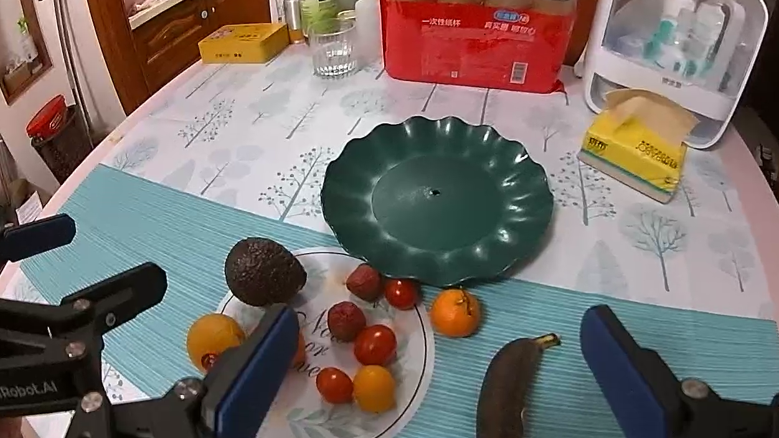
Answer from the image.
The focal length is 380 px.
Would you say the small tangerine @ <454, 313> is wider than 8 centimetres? Nope
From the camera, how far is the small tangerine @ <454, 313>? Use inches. 11.5 inches
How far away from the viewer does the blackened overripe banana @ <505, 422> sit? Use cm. 23.0 centimetres
